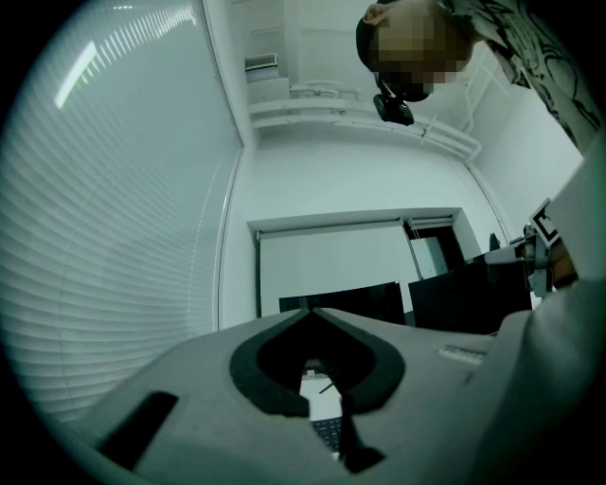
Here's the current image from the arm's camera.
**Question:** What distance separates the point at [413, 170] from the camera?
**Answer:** 125.7 cm

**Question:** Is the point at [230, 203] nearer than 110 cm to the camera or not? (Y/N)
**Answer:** Y

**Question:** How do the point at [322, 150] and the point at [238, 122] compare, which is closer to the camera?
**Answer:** the point at [238, 122]

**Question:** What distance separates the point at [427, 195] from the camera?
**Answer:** 110.7 cm

